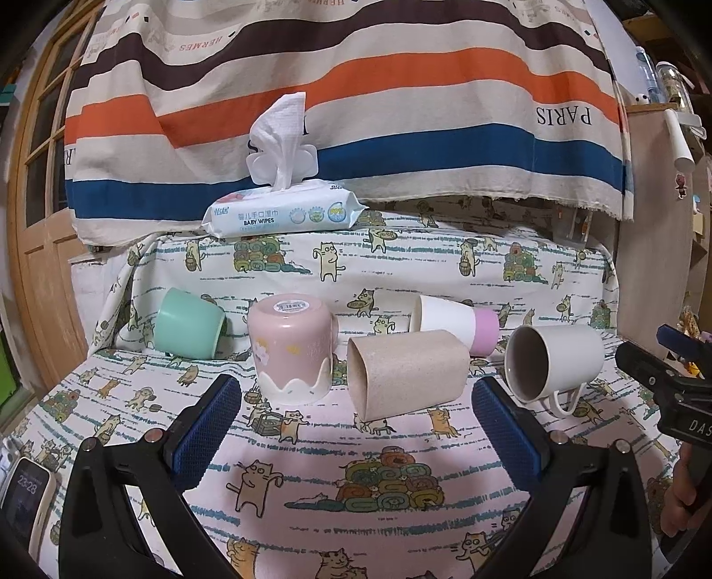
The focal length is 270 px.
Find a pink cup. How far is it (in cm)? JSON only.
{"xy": [293, 330], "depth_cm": 23.0}
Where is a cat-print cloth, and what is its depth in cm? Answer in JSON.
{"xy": [315, 491], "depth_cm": 15.8}
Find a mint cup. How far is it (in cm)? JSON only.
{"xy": [189, 324], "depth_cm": 30.4}
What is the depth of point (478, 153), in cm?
32.6
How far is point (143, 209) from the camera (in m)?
0.315
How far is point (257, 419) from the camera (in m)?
0.226
